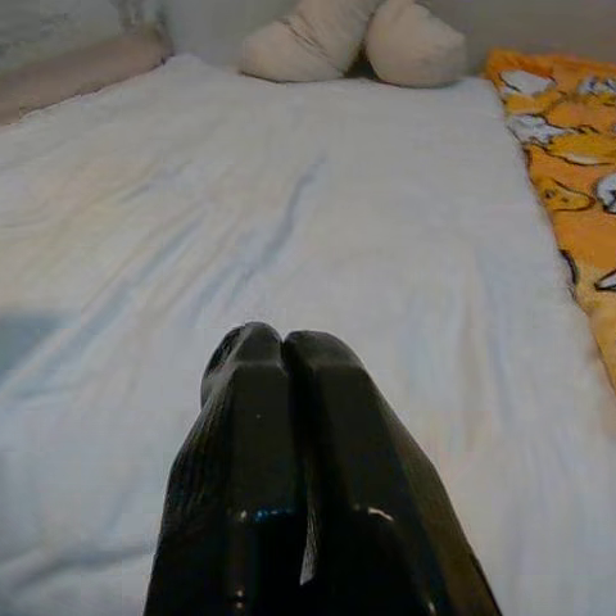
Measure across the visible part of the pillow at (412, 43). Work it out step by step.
Real size ≈ 19.5 cm
Edge pixels: (366, 43), (465, 43)
Apparent size = 465 - 366 = 99 px
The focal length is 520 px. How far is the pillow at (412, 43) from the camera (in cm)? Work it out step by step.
Distance from the camera = focal length * real size / apparent size = 520 * 19.5 / 99 = 102.4 cm
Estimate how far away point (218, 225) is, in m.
0.53
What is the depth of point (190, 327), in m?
0.39
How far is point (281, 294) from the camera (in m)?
0.43
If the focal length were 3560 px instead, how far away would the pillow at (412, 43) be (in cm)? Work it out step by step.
Distance from the camera = focal length * real size / apparent size = 3560 * 19.5 / 99 = 701.2 cm
